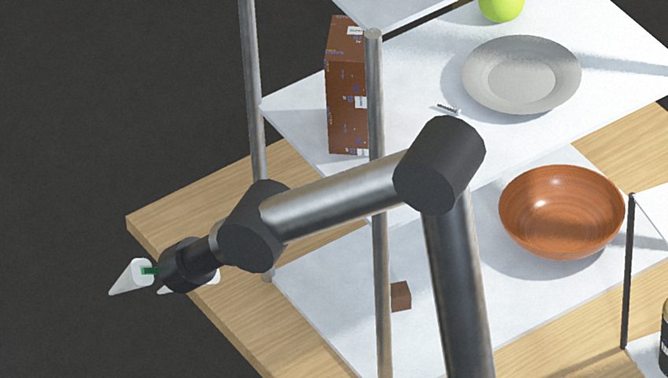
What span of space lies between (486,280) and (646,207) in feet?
1.202

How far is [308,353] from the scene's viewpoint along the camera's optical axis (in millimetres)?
3447

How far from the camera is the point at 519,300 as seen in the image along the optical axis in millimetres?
3490

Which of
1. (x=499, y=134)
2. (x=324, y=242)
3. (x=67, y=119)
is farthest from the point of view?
(x=67, y=119)

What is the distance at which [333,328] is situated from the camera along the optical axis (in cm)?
346.6

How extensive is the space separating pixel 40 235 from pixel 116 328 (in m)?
0.291

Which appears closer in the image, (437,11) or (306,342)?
(306,342)

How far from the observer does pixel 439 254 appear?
9.344 ft

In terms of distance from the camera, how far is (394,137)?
3.266m

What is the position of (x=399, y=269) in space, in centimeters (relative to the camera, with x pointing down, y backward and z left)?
(11.1, -354.1, -9.1)

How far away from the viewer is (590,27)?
134.09 inches

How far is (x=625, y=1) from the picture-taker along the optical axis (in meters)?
5.252

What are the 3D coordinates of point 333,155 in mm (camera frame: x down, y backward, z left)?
(-42, -3246, 1)

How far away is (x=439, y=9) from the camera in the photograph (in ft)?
17.246

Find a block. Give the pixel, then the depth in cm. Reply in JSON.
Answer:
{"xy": [400, 297], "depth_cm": 346.5}

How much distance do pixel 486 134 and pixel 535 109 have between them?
7.2cm

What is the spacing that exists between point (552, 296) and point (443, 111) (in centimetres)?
35.2

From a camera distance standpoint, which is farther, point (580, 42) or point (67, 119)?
point (67, 119)

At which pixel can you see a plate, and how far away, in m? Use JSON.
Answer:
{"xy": [521, 74], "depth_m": 3.337}
